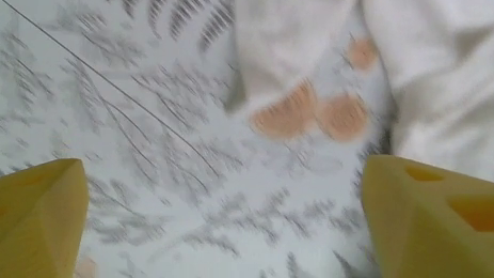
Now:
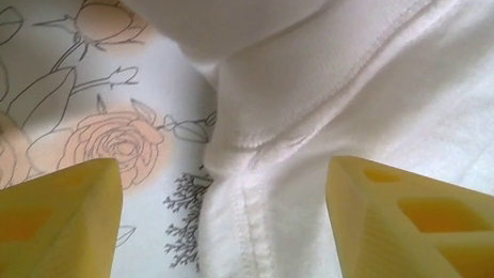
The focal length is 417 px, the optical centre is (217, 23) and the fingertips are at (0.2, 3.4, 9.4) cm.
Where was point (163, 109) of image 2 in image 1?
[368, 104]
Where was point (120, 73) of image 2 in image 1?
[356, 81]
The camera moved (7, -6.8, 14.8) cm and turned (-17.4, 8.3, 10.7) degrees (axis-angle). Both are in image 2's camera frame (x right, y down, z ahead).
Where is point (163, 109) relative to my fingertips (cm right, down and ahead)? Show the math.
Match in image 1: (368, 104)
Lens distortion: small
With the camera's turn undone = (368, 104) rotated by (17.4, -8.3, -10.7) degrees = (302, -47)
Shift in y = -47 - 109 = -156 px
Pixels from centre = -47 - 23 = -70 px
Depth = (focal length · move down - pixels from centre · move ahead) / shift = (417 · (-6.8) - (-70) · 14.8) / (-156) = (-2835.6 - (-1036)) / (-156) = -1799.6 / (-156) = 11.5 cm
Right of the camera = (x - centre x) · depth / focal length = (163 - 217) · 11.5 / 417 = -1.5 cm
Down from the camera = (y - centre y) · depth / focal length = (109 - 23) · 11.5 / 417 = 2.4 cm
From the fingertips = (right, down, depth) - fingertips = (-1.5, 2.4, 11.5) - (0.2, 3.4, 9.4) = (-1.7, -1.0, 2.1) cm
Between the fingers? no
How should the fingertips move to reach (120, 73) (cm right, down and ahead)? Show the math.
Match in image 1: (356, 81)
Lens distortion: small
With the camera's turn undone = (356, 81) rotated by (17.4, -8.3, -10.7) degrees = (289, -67)
Shift in x = 289 - 120 = 169 px
Pixels from centre = 289 - 217 = 72 px
Depth = (focal length · move right - pixels from centre · move ahead) / shift = (417 · 7 - 72 · 14.8) / 169 = (2919 - 1065.6) / 169 = 1853.4 / 169 = 11.0 cm
Right of the camera = (x - centre x) · depth / focal length = (120 - 217) · 11.0 / 417 = -2.6 cm
Down from the camera = (y - centre y) · depth / focal length = (73 - 23) · 11.0 / 417 = 1.3 cm
From the fingertips = (right, down, depth) - fingertips = (-2.6, 1.3, 11.0) - (0.2, 3.4, 9.4) = (-2.8, -2.1, 1.6) cm
Between the fingers? no
